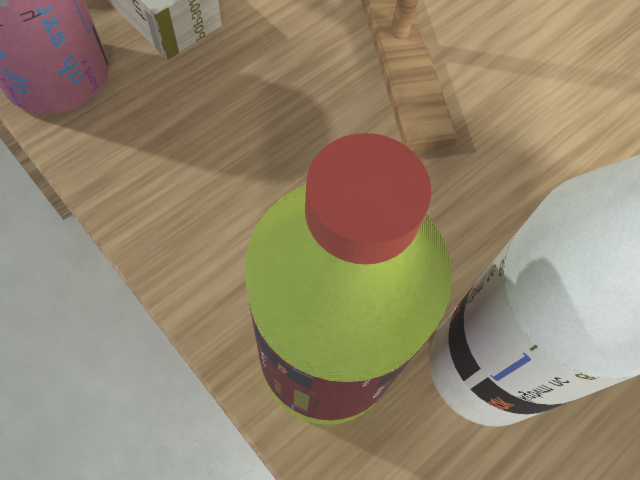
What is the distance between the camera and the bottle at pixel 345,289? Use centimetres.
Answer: 16.0 cm
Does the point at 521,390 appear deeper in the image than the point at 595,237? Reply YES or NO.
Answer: YES
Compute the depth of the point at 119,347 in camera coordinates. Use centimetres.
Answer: 122.1 cm
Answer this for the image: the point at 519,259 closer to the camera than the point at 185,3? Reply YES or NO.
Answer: YES
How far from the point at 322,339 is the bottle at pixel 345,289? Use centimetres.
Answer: 2.0 cm
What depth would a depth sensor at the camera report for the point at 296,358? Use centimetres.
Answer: 18.2 cm
